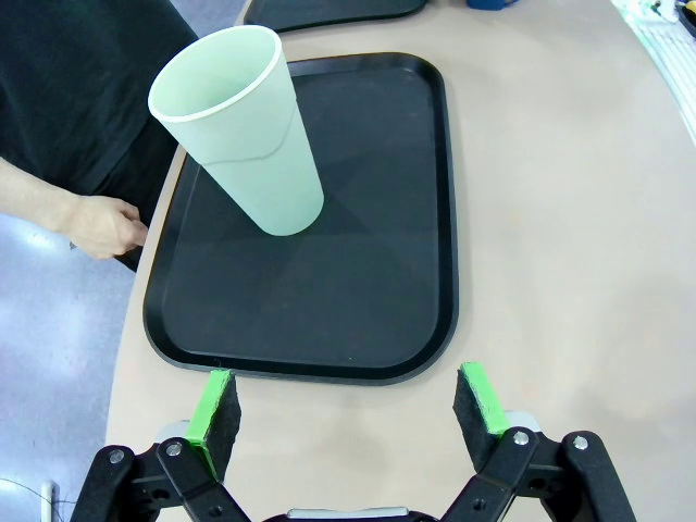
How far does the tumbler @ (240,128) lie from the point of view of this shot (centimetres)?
20.5 centimetres
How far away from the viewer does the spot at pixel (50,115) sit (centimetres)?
36.2 centimetres
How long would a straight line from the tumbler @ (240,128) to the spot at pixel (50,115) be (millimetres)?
362 millimetres
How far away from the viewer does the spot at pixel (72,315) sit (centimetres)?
146.4 centimetres
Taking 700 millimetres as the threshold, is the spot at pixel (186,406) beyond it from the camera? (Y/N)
N
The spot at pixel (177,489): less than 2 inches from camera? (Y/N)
N
